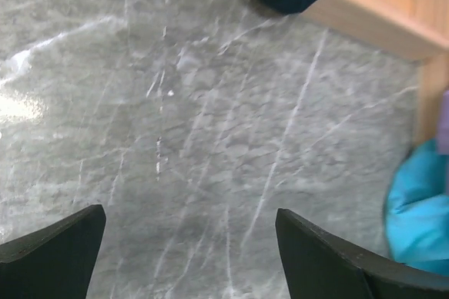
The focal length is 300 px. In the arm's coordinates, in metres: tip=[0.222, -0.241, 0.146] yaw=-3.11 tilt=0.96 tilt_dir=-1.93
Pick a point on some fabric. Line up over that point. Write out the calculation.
Fabric: pixel (417, 203)
Spot straight below the gripper: (123, 194)
Error right in the image ≈ 0.380 m
Error up in the image ≈ -0.018 m
Image right, in the arm's axes = (cos(yaw), sin(yaw)) = (cos(-3.11), sin(-3.11)) = (-1.000, -0.032)
Image up, in the arm's axes = (-sin(yaw), cos(yaw)) = (0.032, -1.000)
Move = error right × image right + error up × image up = 0.380 × (-1.000, -0.032) + (-0.018) × (0.032, -1.000) = (-0.381, 0.006) m
New position = tip + move = (0.222, -0.241) + (-0.381, 0.006) = (-0.159, -0.235) m
Distance to move = √((-0.381)² + 0.006²) = 0.381 m
Lined up to begin with (within 0.02 m)? 0.381 ≥ 0.02, so no
